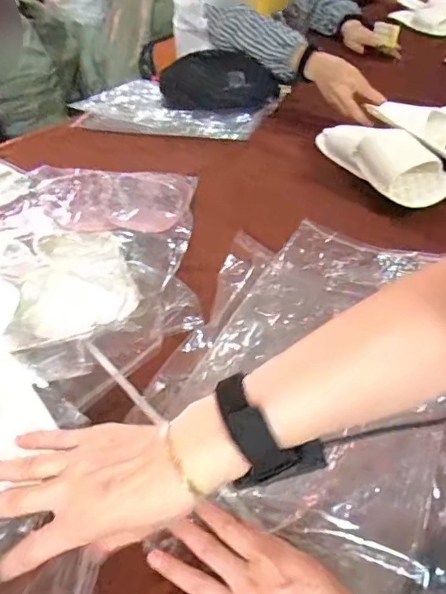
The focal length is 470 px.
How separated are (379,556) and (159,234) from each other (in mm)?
422

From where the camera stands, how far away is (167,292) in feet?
1.94

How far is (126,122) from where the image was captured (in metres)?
0.96

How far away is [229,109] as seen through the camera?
102.0 cm

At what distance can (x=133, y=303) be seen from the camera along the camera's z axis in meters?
0.58

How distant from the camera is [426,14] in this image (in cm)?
131.9

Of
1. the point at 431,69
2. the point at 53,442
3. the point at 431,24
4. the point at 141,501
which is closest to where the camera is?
the point at 141,501

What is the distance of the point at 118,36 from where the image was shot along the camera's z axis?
2445mm

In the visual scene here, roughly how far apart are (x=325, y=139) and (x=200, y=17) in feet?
1.68

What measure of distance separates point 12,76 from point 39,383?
2000 mm

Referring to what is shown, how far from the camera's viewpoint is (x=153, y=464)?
30.9 cm

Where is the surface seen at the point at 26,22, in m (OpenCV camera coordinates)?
(-0.925, -1.293, 2.229)

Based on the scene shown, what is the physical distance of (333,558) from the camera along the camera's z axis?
370mm

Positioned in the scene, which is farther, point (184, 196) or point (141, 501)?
point (184, 196)

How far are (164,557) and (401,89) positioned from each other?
1.20 m

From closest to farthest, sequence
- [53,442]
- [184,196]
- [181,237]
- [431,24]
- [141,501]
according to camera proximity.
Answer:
[141,501]
[53,442]
[181,237]
[184,196]
[431,24]

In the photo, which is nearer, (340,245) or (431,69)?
(340,245)

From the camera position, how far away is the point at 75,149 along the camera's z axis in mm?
942

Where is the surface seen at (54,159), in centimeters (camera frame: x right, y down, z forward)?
(-33.5, -27.4, 94.5)

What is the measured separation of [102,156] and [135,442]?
2.466 feet

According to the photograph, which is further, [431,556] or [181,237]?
[181,237]

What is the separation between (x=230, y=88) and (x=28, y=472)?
87.9 centimetres

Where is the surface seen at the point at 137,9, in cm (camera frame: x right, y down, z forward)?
(-41.1, -139.3, 228.2)
